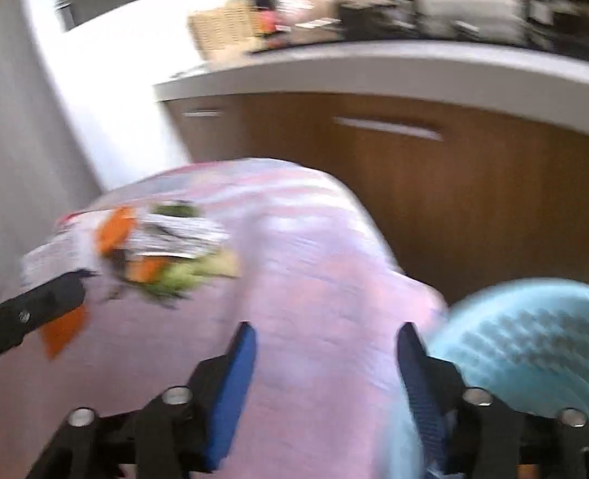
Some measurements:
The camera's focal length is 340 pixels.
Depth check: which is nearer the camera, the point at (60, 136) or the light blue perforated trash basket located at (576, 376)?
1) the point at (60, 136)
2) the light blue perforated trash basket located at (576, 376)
2) the light blue perforated trash basket located at (576, 376)
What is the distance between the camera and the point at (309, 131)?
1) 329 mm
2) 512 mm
2) 512 mm
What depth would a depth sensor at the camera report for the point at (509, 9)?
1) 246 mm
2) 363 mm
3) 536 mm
3) 536 mm
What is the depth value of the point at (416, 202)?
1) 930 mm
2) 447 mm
2) 447 mm
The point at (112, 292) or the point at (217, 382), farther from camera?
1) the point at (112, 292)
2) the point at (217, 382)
1) the point at (112, 292)
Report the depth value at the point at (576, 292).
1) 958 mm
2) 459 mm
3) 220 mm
3) 220 mm
